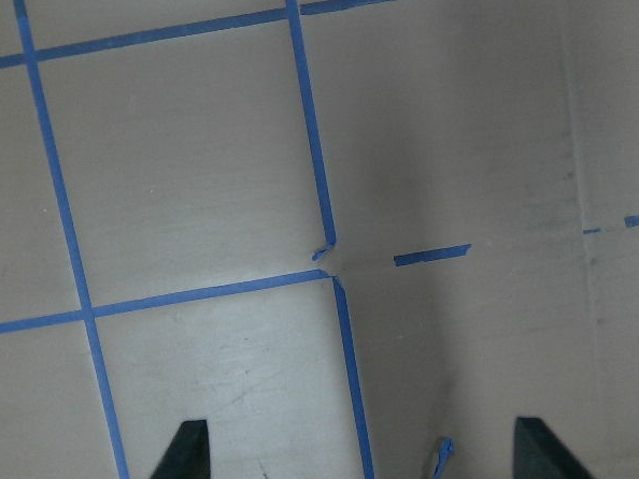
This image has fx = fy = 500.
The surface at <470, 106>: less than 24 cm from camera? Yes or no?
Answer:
no
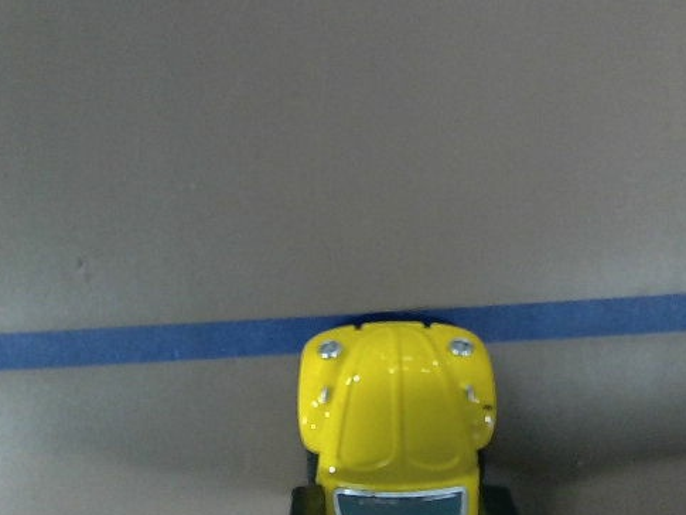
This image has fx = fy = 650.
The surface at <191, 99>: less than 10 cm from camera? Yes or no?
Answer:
no
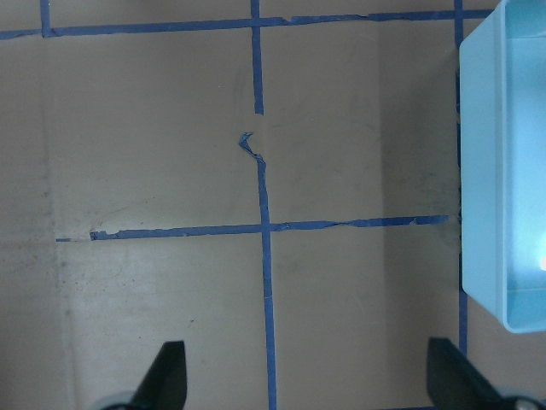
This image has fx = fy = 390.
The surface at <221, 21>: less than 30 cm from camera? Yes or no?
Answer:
no
